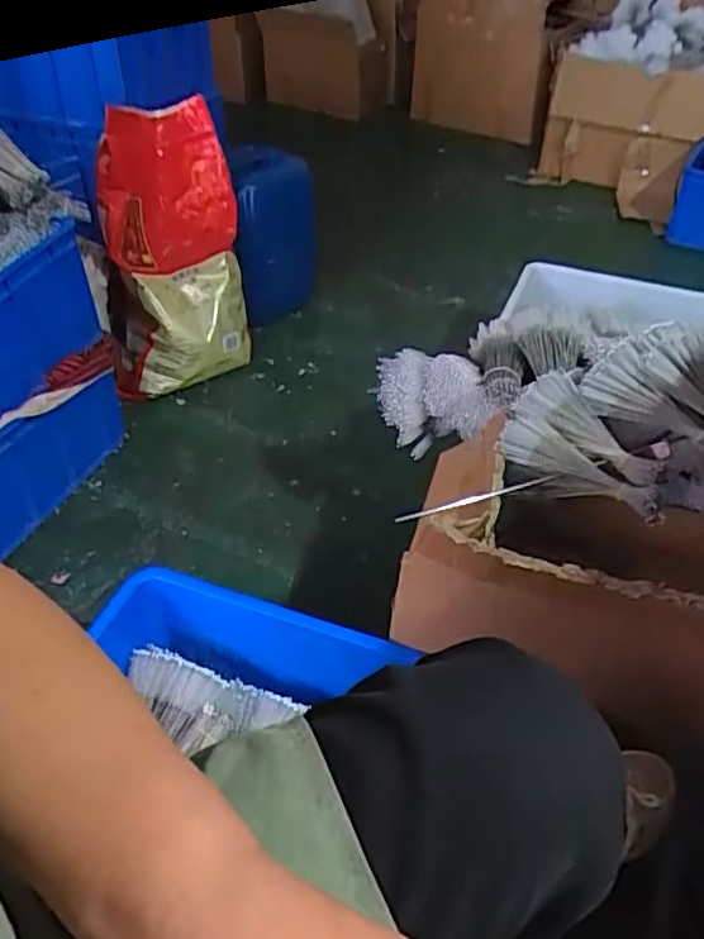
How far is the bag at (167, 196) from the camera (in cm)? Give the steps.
Endpoints: (166, 108), (166, 276)
Physical size ≈ 34.8 cm
Size in pixels = 276 - 108 = 168 px
Focal length ≈ 720 px
Distance = focal length * physical size / size in pixels = 720 * 34.8 / 168 = 149.1 cm
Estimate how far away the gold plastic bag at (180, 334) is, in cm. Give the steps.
Endpoints: (231, 252), (123, 397)
Physical size ≈ 40.2 cm
Size in pixels = sqrt((231 - 123)^2 + (397 - 252)^2) = 181 px
Distance = focal length * physical size / size in pixels = 720 * 40.2 / 181 = 159.9 cm
